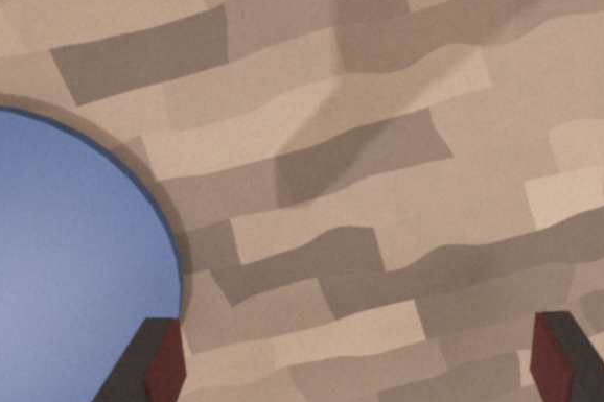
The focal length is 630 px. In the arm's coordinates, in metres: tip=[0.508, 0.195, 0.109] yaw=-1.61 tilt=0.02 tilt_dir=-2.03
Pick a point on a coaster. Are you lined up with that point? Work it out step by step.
Coaster: pixel (61, 264)
Spot straight below the gripper: (353, 260)
Gap right in the picture: about -0.071 m
Gap up in the picture: about 0.003 m
Picture right, in the arm's axes = (cos(yaw), sin(yaw)) = (cos(-1.61), sin(-1.61)) = (-0.039, -0.999)
Picture up, in the arm's axes = (-sin(yaw), cos(yaw)) = (0.999, -0.039)
Move = gap right * picture right + gap up * picture up = -0.071 * (-0.039, -0.999) + 0.003 * (0.999, -0.039) = (0.006, 0.071) m
New position = tip + move = (0.508, 0.195) + (0.006, 0.071) = (0.514, 0.266) m
Distance to move = sqrt(0.006^2 + 0.071^2) = 0.071 m
Lined up (within 0.02 m)? 0.071 >= 0.02, so no
